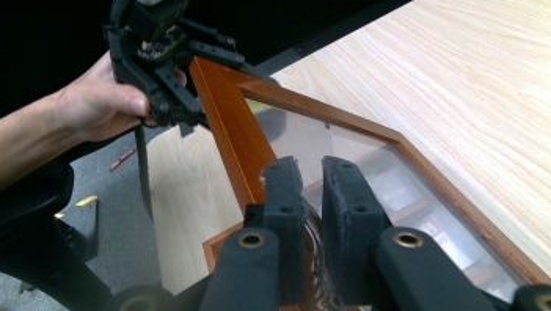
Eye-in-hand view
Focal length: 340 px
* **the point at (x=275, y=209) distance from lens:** 8.2 centimeters
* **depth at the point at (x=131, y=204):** 148.3 centimeters
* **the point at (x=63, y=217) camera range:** 159.2 centimeters
